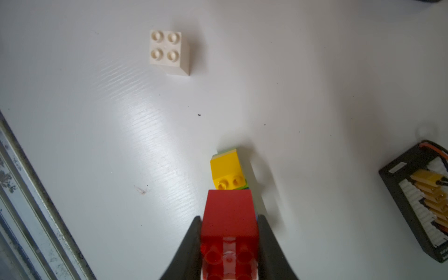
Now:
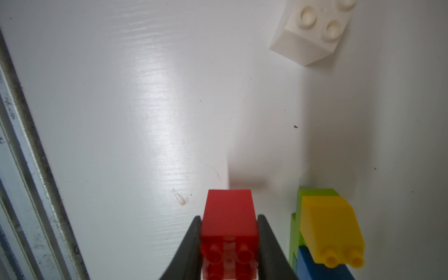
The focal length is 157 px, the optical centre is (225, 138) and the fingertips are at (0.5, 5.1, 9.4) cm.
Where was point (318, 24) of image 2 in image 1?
[164, 55]
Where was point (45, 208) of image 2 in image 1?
[52, 227]
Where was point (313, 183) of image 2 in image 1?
[224, 145]
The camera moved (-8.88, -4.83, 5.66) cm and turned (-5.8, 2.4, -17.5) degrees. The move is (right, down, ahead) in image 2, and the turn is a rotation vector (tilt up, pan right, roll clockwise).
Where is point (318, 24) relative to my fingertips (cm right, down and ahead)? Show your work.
Same point in image 1: (164, 55)
Lens distortion: small
Without the rotation = (164, 55) rotated by (5.8, -2.4, 17.5) degrees = (185, 15)
Disparity in x = 185 - 318 = -133 px
Pixels from centre = 185 - 225 = -40 px
Depth = (focal length * move right - pixels from centre * move ahead) / disparity = (157 * (-8.88) - (-40) * 5.66) / (-133) = (-1394.16 - (-226.4)) / (-133) = -1167.76 / (-133) = 8.8 cm
Right of the camera: about 5.2 cm
Down from the camera: about -6.0 cm
Offset = (right, down, depth) - fingertips = (5.2, -6.0, 8.8) - (0.5, 5.1, 9.4) = (4.7, -11.1, -0.6) cm
Between the fingers? no
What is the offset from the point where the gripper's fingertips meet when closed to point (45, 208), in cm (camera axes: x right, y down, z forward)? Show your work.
Same point in image 1: (52, 227)
Lens distortion: small
Without the rotation = (52, 227) rotated by (5.8, -2.4, 17.5) degrees = (26, 155)
Disparity in y = 155 - 208 = -53 px
Pixels from centre = 155 - 138 = 17 px
Depth = (focal length * move down - pixels from centre * move ahead) / disparity = (157 * (-4.83) - 17 * 5.66) / (-53) = (-758.31 - 96.22) / (-53) = -854.53 / (-53) = 16.1 cm
Right of the camera: about -18.5 cm
Down from the camera: about 6.7 cm
Offset = (right, down, depth) - fingertips = (-18.5, 6.7, 16.1) - (0.5, 5.1, 9.4) = (-19.0, 1.6, 6.7) cm
Between the fingers? no
